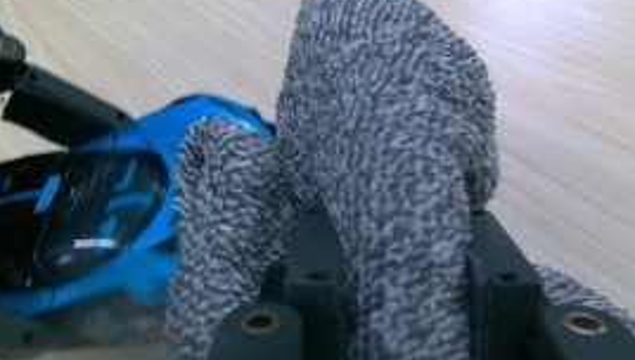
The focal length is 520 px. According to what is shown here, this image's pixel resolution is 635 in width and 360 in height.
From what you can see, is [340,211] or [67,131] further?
[67,131]

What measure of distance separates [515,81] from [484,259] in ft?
0.712

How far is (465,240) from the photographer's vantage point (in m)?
0.080

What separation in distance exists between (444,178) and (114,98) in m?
0.288

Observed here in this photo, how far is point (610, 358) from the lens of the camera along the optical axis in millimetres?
59

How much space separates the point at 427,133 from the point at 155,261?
7.5cm

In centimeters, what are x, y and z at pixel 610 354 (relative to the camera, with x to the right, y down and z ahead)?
(3.6, 2.1, 6.0)

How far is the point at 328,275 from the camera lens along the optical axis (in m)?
0.074

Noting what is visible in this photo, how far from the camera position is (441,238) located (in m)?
0.077

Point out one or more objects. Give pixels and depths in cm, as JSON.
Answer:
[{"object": "car", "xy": [69, 221], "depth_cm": 13.9}, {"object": "folded grey knitted cloth", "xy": [382, 129], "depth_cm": 8.7}]

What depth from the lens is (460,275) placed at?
0.076 meters

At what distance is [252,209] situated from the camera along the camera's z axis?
98 millimetres

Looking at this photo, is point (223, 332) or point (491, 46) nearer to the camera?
point (223, 332)

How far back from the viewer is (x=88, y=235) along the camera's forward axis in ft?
0.446

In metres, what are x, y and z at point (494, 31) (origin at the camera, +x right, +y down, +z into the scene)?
(0.101, -0.084, 0.294)

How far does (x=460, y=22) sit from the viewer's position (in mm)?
304

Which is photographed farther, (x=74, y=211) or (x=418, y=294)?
(x=74, y=211)

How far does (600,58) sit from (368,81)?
0.225 meters
